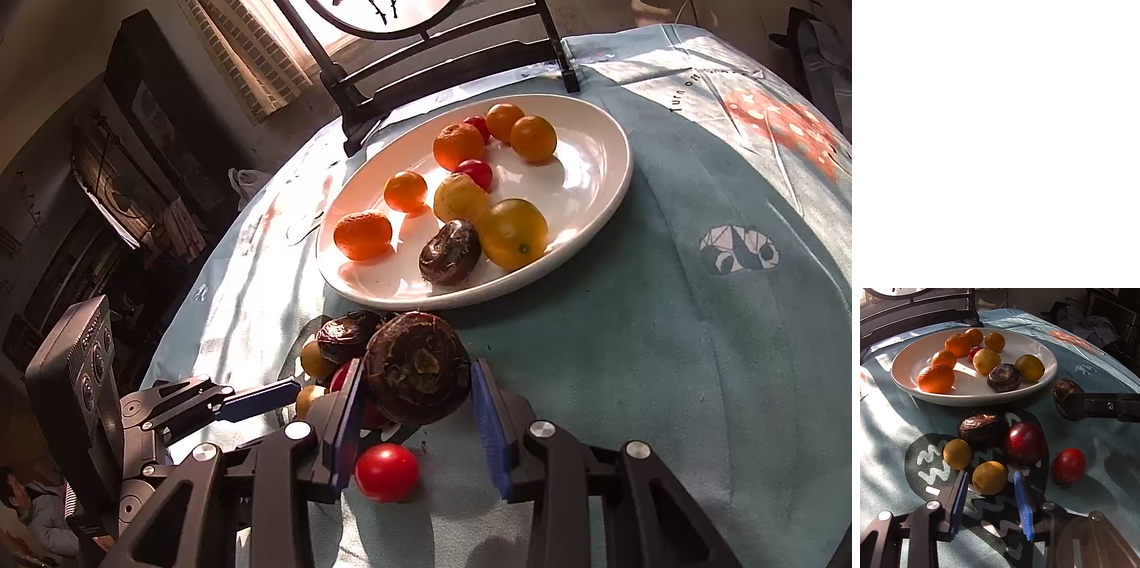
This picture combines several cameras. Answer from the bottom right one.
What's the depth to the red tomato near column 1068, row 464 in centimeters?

12.4

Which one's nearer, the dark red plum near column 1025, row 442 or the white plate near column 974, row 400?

dark red plum

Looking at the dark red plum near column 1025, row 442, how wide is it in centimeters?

3.6

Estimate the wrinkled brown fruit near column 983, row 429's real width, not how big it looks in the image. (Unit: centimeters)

3.2

